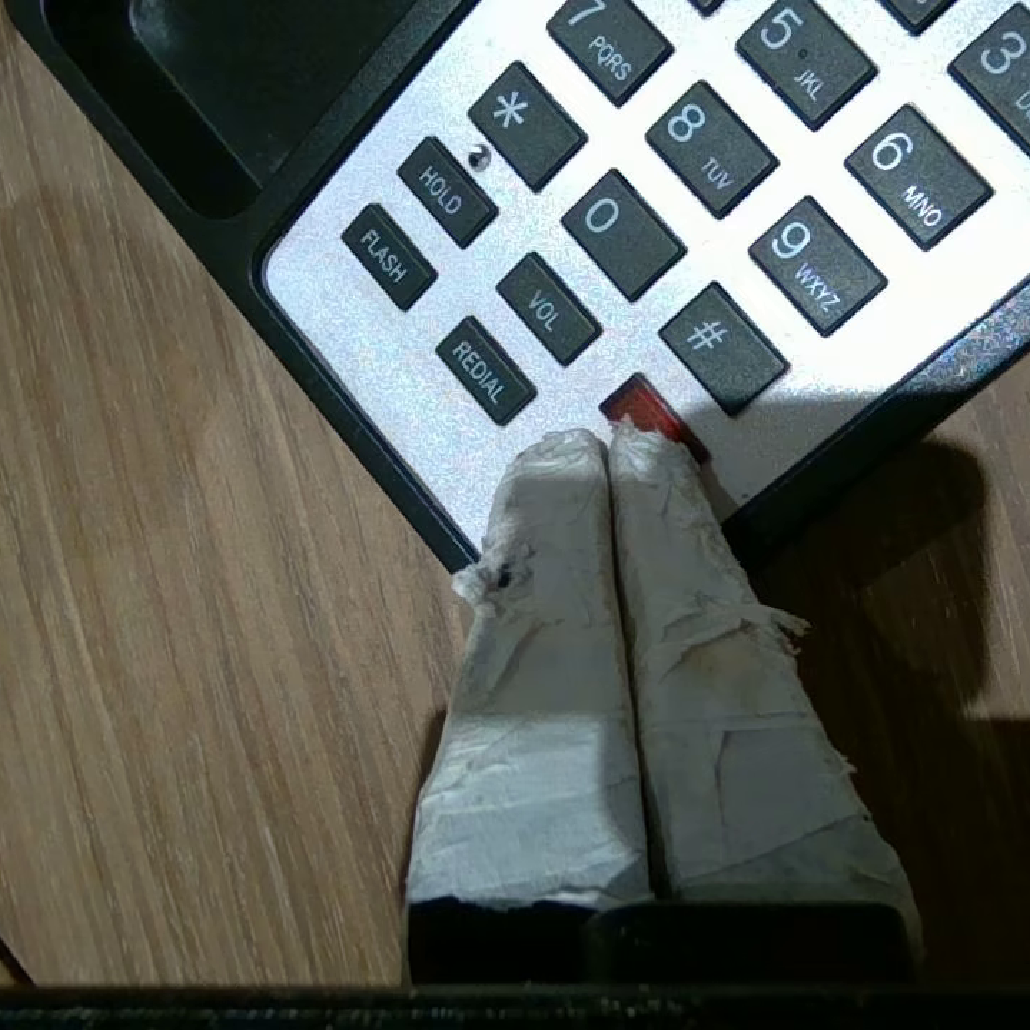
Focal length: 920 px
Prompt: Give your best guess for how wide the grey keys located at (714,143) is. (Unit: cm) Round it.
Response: 1 centimeter

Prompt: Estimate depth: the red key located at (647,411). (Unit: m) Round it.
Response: 0.13 meters

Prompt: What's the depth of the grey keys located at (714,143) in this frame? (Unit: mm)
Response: 118 millimeters

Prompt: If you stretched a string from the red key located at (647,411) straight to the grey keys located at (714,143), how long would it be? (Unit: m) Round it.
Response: 0.04 meters

